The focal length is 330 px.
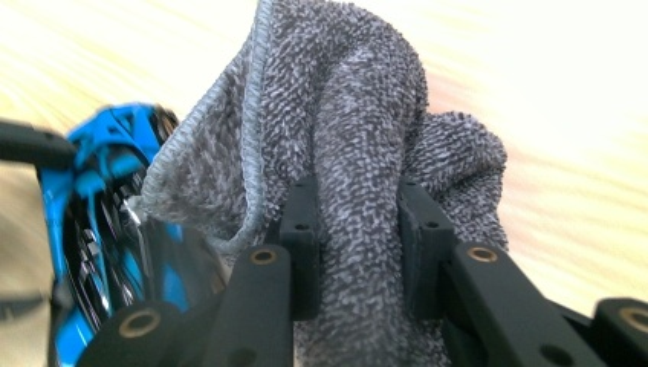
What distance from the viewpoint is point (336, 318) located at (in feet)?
0.233

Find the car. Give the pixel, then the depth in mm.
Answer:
(107, 230), 141 mm

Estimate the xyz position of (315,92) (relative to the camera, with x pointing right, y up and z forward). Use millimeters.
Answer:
(-2, 25, 92)

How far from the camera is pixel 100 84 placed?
0.703ft

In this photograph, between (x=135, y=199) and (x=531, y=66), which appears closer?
(x=135, y=199)

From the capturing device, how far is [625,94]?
0.176m

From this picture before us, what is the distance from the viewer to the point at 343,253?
2.85 inches

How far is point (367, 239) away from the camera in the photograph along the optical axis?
7.2cm

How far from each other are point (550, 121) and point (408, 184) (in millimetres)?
135

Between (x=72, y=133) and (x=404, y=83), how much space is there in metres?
0.180

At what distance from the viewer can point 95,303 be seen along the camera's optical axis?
13.0cm

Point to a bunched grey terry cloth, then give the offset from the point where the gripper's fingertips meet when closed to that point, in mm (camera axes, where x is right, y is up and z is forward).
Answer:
(344, 115), offset (-3, 24, -26)

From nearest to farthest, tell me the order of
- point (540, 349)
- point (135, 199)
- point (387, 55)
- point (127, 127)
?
point (540, 349) → point (387, 55) → point (135, 199) → point (127, 127)

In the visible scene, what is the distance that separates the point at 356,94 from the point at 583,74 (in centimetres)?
16.8

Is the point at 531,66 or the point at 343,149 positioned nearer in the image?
the point at 343,149

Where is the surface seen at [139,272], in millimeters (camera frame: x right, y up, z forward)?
(-74, -36, 133)

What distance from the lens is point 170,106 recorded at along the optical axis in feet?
0.662

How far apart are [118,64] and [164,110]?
0.242ft

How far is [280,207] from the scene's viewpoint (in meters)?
0.086
